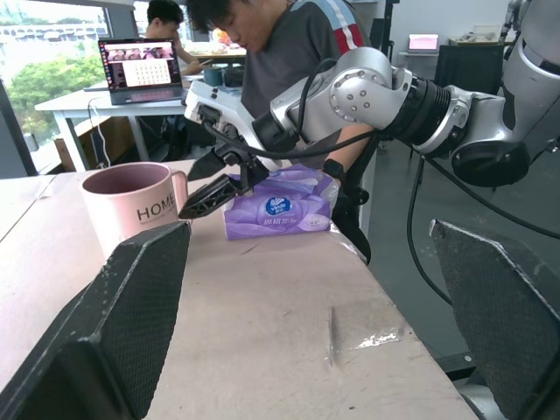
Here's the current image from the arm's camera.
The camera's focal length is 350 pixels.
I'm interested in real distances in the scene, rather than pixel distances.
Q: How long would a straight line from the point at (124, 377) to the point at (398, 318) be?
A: 264 millimeters
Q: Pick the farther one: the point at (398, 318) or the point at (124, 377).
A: The point at (398, 318)
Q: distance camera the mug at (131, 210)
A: 299 millimeters
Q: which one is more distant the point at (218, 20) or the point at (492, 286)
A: The point at (218, 20)
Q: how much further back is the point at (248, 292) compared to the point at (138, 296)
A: 247 millimeters
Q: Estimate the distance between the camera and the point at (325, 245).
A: 379 millimeters
